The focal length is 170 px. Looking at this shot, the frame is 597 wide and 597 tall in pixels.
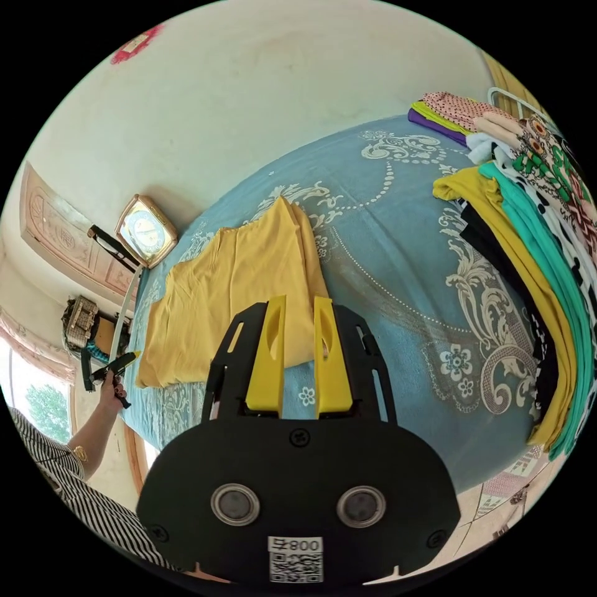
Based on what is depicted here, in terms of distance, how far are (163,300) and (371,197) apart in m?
0.671

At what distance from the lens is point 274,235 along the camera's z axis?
0.328m

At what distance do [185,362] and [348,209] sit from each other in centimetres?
44.4

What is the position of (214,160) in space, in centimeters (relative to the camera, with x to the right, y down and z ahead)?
(-36.3, -60.6, 53.7)

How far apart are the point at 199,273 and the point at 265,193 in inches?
12.12

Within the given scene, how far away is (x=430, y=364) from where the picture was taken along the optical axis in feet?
0.463

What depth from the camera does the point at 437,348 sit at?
0.145 meters

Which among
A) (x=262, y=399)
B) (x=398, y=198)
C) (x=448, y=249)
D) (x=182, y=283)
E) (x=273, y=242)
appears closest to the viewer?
(x=262, y=399)

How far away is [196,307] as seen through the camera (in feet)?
1.218

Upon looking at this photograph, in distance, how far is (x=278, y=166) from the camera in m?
0.519

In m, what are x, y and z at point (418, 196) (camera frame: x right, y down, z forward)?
(0.202, -0.182, 0.222)

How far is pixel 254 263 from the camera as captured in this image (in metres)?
0.324

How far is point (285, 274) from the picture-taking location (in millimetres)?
274

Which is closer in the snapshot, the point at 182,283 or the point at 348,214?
the point at 348,214

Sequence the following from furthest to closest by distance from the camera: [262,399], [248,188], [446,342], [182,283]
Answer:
[248,188]
[182,283]
[446,342]
[262,399]

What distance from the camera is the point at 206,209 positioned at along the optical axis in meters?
0.728

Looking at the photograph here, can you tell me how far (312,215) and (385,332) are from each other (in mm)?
266

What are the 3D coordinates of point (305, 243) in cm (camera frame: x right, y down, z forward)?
(0.9, -9.8, 27.4)

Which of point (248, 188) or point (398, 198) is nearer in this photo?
point (398, 198)

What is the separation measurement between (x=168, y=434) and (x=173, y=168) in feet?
3.206

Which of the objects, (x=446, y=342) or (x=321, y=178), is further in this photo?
(x=321, y=178)

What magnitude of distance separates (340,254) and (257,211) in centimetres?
31.3

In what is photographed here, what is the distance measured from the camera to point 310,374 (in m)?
0.204
